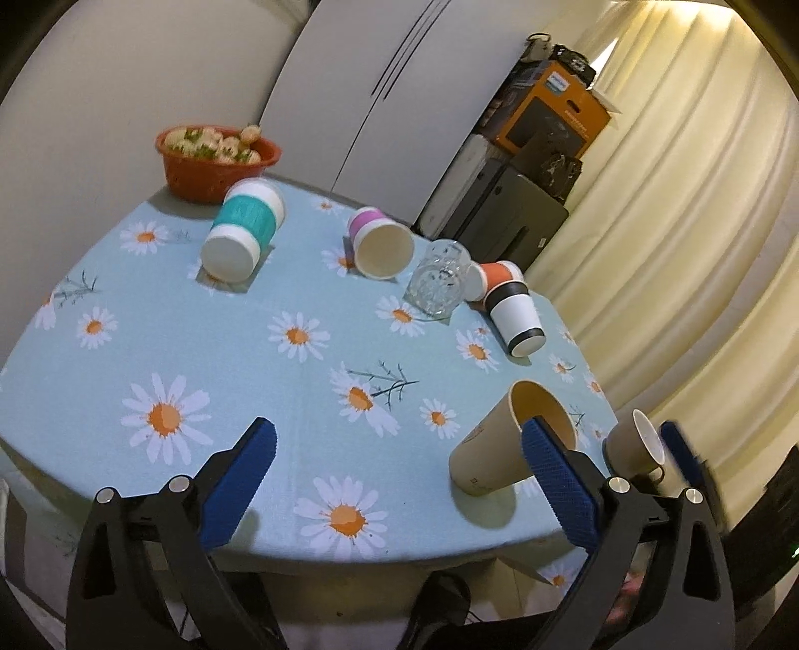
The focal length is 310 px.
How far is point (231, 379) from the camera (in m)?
0.20
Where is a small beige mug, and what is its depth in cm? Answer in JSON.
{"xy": [634, 448], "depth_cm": 30.8}
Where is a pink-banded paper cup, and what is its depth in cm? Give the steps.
Pixel: (380, 243)
Edge pixels: (359, 272), (393, 220)
Size in the image = sqrt((393 - 359)^2 + (272 - 220)^2) = 62 px
Actual size ≈ 7.4 cm
Distance from the camera = focal length * actual size / size in the image = 310 * 7.4 / 62 = 37.0 cm
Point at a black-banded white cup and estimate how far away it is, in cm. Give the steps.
Pixel: (515, 318)
Edge pixels: (499, 284), (533, 352)
Size in the image = sqrt((533 - 499)^2 + (352 - 284)^2) = 76 px
Actual size ≈ 10.6 cm
Distance from the camera = focal length * actual size / size in the image = 310 * 10.6 / 76 = 43.2 cm
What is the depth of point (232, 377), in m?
0.20
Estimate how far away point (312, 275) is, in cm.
32.4
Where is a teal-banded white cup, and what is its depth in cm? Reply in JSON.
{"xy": [243, 230], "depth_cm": 23.1}
